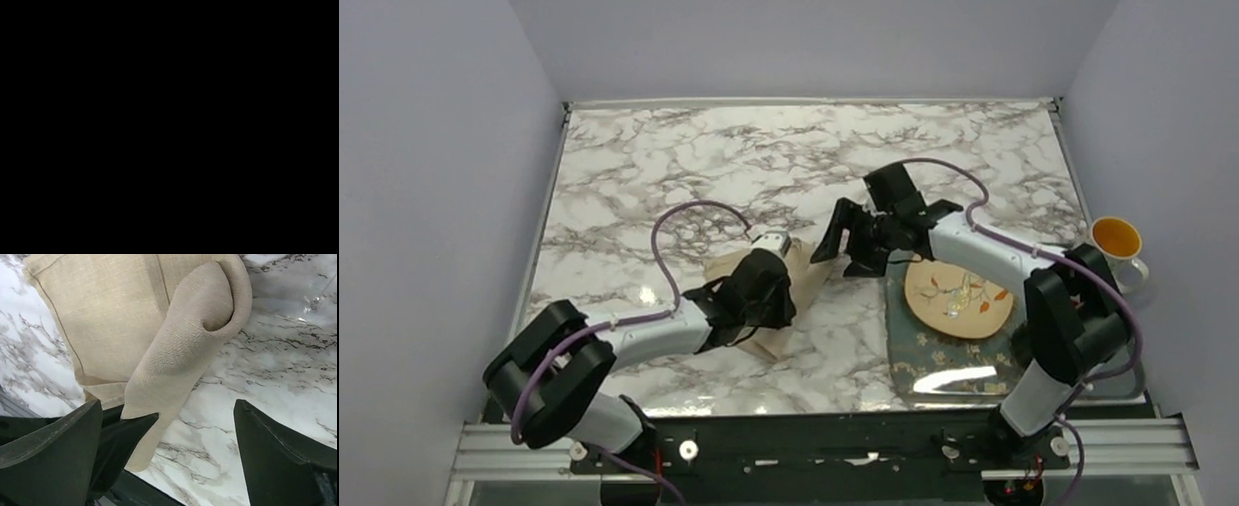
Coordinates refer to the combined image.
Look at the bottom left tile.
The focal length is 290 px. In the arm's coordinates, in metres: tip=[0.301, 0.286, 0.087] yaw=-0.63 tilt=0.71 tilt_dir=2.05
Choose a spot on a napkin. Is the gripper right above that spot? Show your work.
Napkin: at (112, 295)
Going straight down, the gripper lands at: (233, 352)
Error right in the picture ≈ -0.117 m
Error up in the picture ≈ 0.019 m
Picture right, in the arm's axes = (cos(yaw), sin(yaw)) = (cos(-0.63), sin(-0.63)) = (0.808, -0.589)
Picture up, in the arm's axes = (-sin(yaw), cos(yaw)) = (0.589, 0.808)
Move = error right · picture right + error up · picture up = -0.117 · (0.808, -0.589) + 0.019 · (0.589, 0.808) = (-0.083, 0.084) m
New position = tip + move = (0.301, 0.286) + (-0.083, 0.084) = (0.218, 0.370) m
Length of the move = √((-0.083)² + 0.084²) = 0.118 m
Lined up (within 0.02 m)? 0.118 ≥ 0.02, so no
